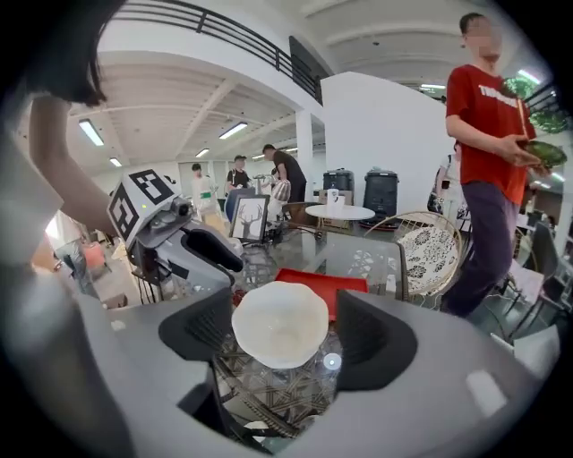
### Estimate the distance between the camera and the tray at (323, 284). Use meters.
Along the camera's viewing axis, the tray at (323, 284) is 0.28 meters out.

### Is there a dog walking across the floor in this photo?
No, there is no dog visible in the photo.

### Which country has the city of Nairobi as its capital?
Nairobi is the capital of Kenya.

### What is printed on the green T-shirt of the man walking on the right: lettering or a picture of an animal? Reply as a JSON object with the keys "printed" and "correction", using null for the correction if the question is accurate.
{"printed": "lettering", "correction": "The man's T-shirt is red, not green."}

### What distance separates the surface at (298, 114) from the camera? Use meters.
The distance from the camera to the surface at (298, 114) is 2.29 meters.

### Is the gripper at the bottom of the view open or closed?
The gripper is open, with its two dark jaws spread apart.

